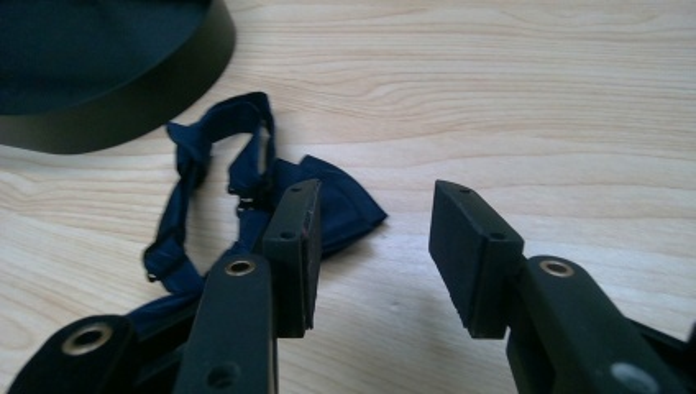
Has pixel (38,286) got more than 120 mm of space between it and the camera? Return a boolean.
true

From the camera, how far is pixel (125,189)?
17.2 cm

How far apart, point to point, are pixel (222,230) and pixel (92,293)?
5.7 cm

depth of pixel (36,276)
15.2 cm

